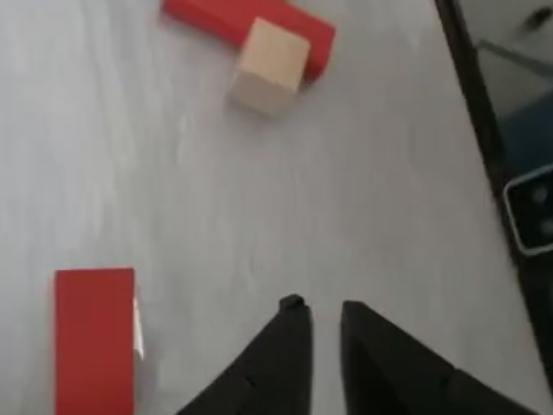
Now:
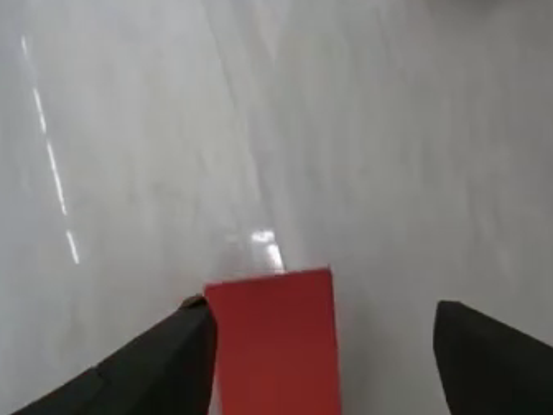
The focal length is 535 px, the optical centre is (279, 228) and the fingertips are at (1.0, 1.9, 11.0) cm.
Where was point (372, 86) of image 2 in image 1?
[183, 170]
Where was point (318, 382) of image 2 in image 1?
[120, 341]
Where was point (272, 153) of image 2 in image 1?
[113, 207]
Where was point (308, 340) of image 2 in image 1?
[116, 313]
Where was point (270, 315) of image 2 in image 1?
[95, 298]
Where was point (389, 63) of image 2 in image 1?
[195, 156]
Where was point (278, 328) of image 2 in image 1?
[99, 306]
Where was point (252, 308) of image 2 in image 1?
[84, 290]
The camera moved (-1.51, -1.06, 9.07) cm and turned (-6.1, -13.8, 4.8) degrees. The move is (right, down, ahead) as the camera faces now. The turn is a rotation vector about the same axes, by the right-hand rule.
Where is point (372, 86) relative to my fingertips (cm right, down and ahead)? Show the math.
Same point in image 1: (183, 170)
Lens distortion: small
With the camera's turn undone = (183, 170) rotated by (6.1, 13.8, -4.8) degrees = (305, 116)
Disparity in x = 305 - 372 = -67 px
Pixels from centre = 305 - 279 = 26 px
Depth = (focal length * move right - pixels from centre * move ahead) / disparity = (535 * (-1.51) - 26 * 9.07) / (-67) = (-807.85 - 235.82) / (-67) = -1043.67 / (-67) = 15.6 cm
Right of the camera = (x - centre x) * depth / focal length = (372 - 279) * 15.6 / 535 = 2.7 cm
Down from the camera = (y - centre y) * depth / focal length = (86 - 228) * 15.6 / 535 = -4.1 cm
Offset = (right, down, depth) - fingertips = (2.7, -4.1, 15.6) - (1.0, 1.9, 11.0) = (1.7, -6.0, 4.6) cm
Between the fingers? no
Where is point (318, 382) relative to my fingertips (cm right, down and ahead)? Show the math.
Same point in image 1: (120, 341)
Lens distortion: small
With the camera's turn undone = (120, 341) rotated by (6.1, 13.8, -4.8) degrees = (262, 286)
Disparity in y = 286 - 382 = -96 px
Pixels from centre = 286 - 228 = 58 px
Depth = (focal length * move down - pixels from centre * move ahead) / disparity = (535 * (-1.06) - 58 * 9.07) / (-96) = (-567.1 - 526.06) / (-96) = -1093.16 / (-96) = 11.4 cm
Right of the camera = (x - centre x) * depth / focal length = (318 - 279) * 11.4 / 535 = 0.8 cm
Down from the camera = (y - centre y) * depth / focal length = (382 - 228) * 11.4 / 535 = 3.3 cm
Offset = (right, down, depth) - fingertips = (0.8, 3.3, 11.4) - (1.0, 1.9, 11.0) = (-0.2, 1.4, 0.4) cm
Between the fingers? maybe
